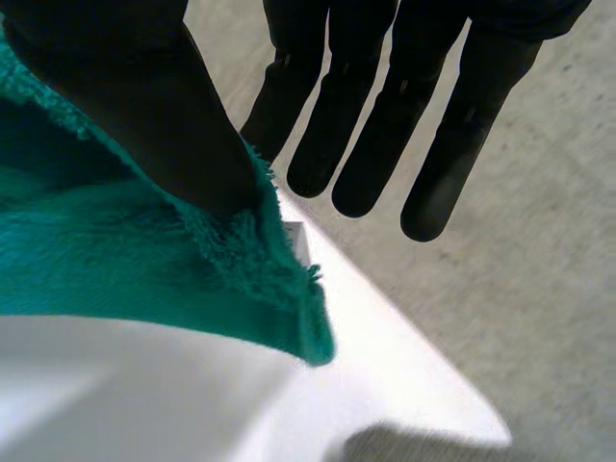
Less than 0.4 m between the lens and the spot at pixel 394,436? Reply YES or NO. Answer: YES.
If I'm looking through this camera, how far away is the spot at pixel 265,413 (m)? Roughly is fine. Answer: 0.27 m.
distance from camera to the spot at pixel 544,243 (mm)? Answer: 487 mm.
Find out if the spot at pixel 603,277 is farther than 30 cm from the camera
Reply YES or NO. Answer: YES.
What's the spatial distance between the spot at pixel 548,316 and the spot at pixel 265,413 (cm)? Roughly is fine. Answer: 42 cm.
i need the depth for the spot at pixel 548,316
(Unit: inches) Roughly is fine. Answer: 20 in.
